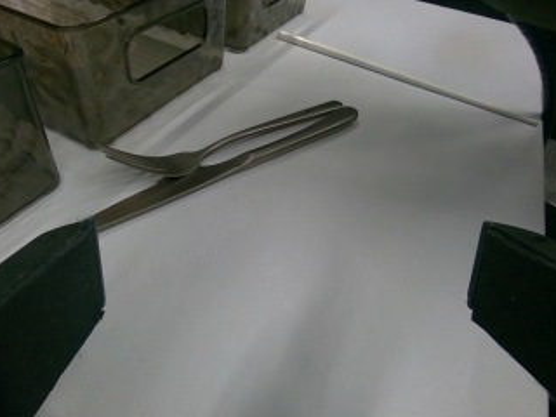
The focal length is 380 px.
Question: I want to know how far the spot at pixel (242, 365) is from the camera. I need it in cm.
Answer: 15.9 centimeters

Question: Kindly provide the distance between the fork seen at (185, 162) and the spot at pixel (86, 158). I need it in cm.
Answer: 6.2 centimeters

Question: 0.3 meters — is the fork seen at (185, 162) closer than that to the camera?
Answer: yes

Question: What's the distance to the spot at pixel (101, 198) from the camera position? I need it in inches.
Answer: 8.2 inches

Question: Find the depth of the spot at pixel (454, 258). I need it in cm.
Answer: 21.8 centimeters

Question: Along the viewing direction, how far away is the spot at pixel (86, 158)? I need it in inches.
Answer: 9.0 inches

